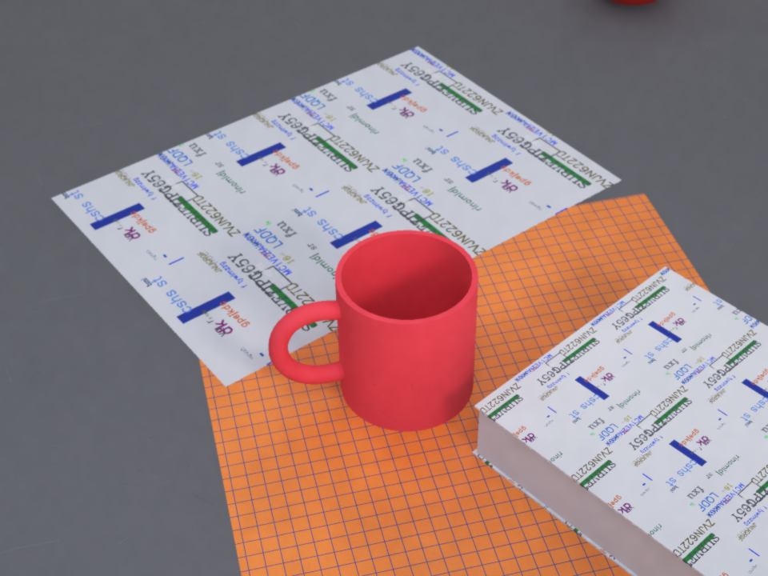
Roughly how far is the spot at pixel (674, 240) from the mug @ (395, 353) in the actual scene?
=> about 23.4cm
Quick one: depth of the mug @ (395, 353)?
=> about 60.8cm
How far is the spot at pixel (593, 426) from me, looking through this camera?
=> about 59.9cm
